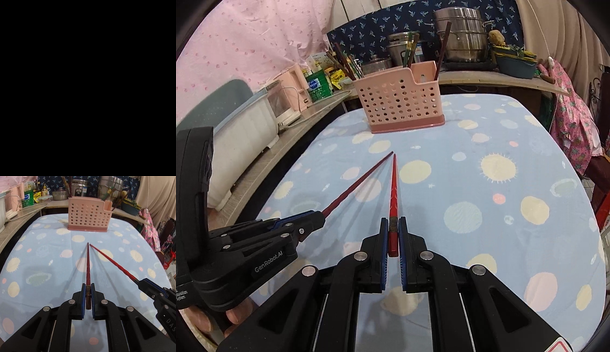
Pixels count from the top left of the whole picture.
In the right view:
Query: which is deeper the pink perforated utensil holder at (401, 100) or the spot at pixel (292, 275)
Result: the pink perforated utensil holder at (401, 100)
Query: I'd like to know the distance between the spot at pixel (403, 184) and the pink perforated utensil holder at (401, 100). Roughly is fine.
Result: approximately 19 cm
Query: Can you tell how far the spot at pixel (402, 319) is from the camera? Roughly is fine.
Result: approximately 13 cm
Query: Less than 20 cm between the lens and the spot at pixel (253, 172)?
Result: no
